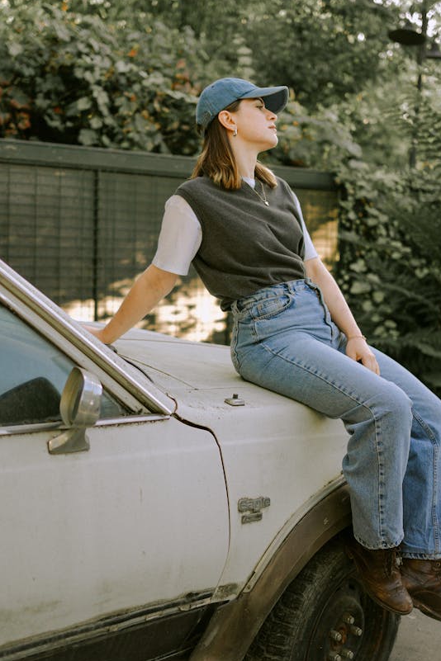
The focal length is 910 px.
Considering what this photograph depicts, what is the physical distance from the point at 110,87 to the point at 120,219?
4.73 feet

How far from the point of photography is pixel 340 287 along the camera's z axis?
7.71 meters

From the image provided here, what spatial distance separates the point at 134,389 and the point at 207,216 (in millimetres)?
835

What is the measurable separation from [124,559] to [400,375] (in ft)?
4.25

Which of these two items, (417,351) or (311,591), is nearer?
(311,591)

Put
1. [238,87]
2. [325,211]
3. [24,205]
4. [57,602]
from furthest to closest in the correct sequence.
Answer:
1. [325,211]
2. [24,205]
3. [238,87]
4. [57,602]

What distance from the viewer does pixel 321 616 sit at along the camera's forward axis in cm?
291

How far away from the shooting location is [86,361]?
2333 millimetres

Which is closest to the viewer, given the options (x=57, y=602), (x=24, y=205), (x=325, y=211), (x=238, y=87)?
(x=57, y=602)

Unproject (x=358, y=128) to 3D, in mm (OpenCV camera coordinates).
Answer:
(1947, -2850, 12726)

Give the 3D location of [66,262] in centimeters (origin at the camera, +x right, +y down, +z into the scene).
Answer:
(-110, -49, 650)

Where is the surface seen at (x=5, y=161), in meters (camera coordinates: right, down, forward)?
(-1.45, -1.14, 6.15)

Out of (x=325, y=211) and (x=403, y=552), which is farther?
(x=325, y=211)

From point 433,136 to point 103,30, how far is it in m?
2.95

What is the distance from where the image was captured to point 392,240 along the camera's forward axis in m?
7.44

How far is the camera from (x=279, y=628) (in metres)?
2.78

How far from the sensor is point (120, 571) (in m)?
2.27

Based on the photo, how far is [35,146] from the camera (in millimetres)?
6249

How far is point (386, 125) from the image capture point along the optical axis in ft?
45.1

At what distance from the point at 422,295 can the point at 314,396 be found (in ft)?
14.4

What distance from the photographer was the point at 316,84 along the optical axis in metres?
12.6

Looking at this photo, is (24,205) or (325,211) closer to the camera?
(24,205)

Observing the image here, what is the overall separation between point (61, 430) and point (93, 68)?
5706 millimetres
